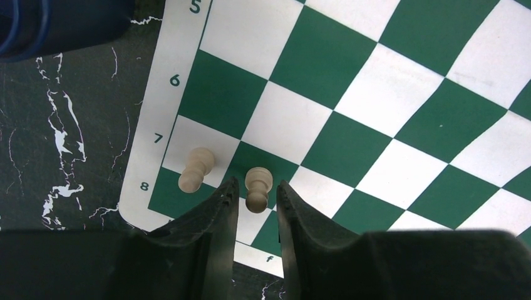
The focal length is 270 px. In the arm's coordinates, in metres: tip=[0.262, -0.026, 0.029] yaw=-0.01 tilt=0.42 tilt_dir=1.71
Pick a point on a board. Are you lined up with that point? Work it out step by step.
Board: at (362, 96)
Where the gripper would land: (256, 184)
Error right in the image: about 0.053 m
Error up in the image: about 0.048 m
Image right, in the arm's axes = (cos(yaw), sin(yaw)) = (cos(-0.01), sin(-0.01)) = (1.000, -0.010)
Image up, in the arm's axes = (-sin(yaw), cos(yaw)) = (0.010, 1.000)
Move = error right * image right + error up * image up = 0.053 * (1.000, -0.010) + 0.048 * (0.010, 1.000) = (0.053, 0.047) m
Target = tip + move = (0.262, -0.026) + (0.053, 0.047) = (0.315, 0.021) m
Length of the move = sqrt(0.053^2 + 0.047^2) = 0.071 m
Lined up (within 0.02 m)? 0.071 >= 0.02, so no
